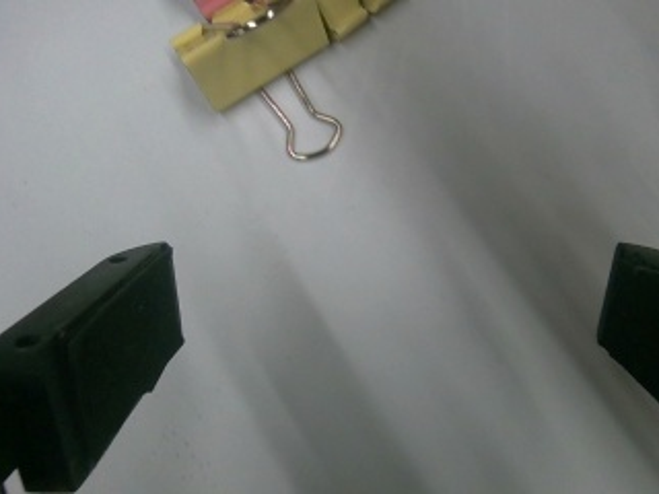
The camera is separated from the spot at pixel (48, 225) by 139 millimetres.
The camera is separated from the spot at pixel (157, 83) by 145 millimetres.
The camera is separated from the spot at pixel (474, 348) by 126 millimetres.
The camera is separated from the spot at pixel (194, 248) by 135 millimetres.
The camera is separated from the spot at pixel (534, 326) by 126 millimetres.
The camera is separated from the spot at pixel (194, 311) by 132 millimetres.
